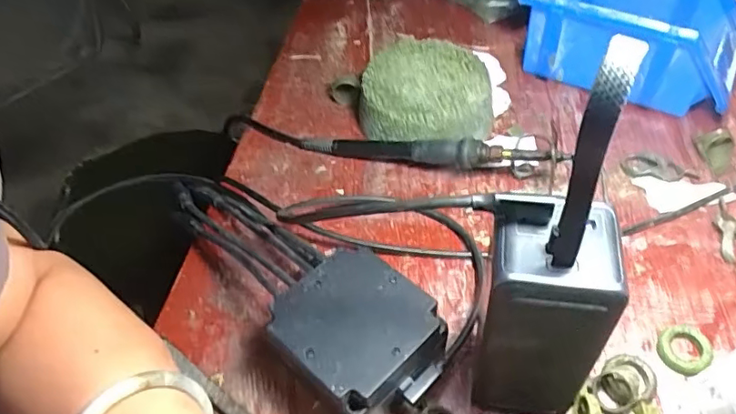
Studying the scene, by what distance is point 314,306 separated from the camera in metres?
0.31

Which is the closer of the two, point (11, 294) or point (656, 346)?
point (11, 294)

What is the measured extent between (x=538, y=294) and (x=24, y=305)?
0.856ft

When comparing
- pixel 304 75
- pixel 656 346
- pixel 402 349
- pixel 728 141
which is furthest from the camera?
pixel 304 75

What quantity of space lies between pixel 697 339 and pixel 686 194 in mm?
132

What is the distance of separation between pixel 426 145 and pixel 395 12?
0.23 m

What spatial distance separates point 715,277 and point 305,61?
396mm

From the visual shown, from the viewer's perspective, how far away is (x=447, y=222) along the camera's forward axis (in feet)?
1.32

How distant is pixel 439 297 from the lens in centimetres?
36.4

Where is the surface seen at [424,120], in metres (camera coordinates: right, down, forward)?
(0.044, -0.066, 0.425)

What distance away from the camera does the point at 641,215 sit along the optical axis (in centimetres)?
39.8

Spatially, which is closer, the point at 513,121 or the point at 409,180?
the point at 409,180

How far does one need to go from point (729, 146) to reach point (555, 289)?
0.32 m

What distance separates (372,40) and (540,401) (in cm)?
40.1

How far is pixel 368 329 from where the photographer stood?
297 millimetres

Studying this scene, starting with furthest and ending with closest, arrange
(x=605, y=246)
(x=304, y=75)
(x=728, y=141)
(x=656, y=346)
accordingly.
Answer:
(x=304, y=75), (x=728, y=141), (x=656, y=346), (x=605, y=246)

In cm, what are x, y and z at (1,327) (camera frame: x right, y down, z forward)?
(-18.3, 6.0, 29.1)

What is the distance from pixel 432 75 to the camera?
451mm

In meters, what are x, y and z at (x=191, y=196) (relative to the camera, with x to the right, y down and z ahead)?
(-0.132, -0.007, 0.428)

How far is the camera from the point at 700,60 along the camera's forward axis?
417 millimetres

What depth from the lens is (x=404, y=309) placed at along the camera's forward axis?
0.30m

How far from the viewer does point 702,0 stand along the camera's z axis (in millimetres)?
497

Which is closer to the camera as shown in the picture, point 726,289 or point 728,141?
point 726,289
